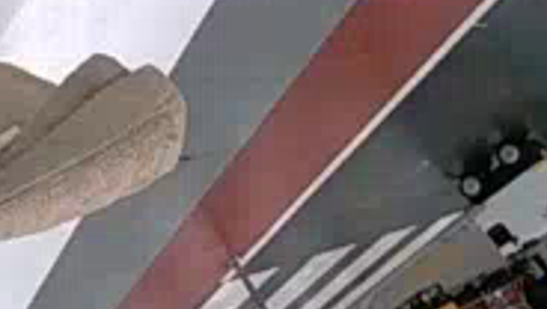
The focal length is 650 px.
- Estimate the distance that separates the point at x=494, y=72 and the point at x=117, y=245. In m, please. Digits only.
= 2.293
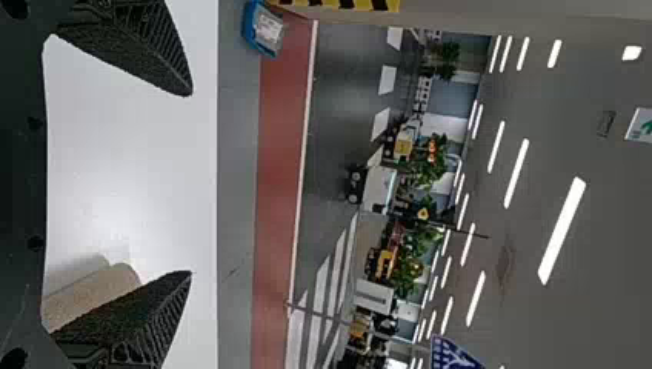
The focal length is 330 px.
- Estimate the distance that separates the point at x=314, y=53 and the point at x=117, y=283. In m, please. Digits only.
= 2.841
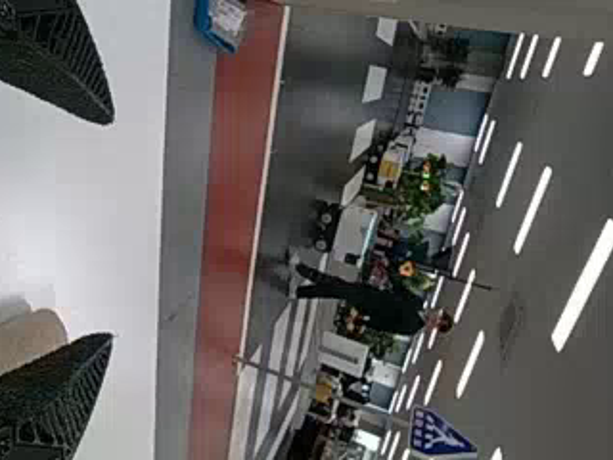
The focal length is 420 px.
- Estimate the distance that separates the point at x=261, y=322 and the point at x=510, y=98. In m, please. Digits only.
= 9.091
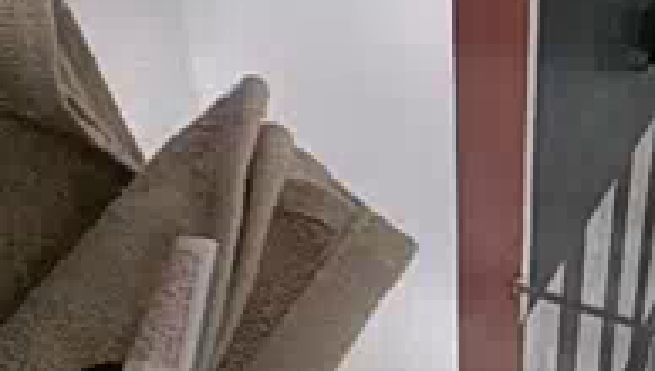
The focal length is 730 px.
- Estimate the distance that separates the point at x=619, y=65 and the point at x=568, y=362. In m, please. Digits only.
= 1.669
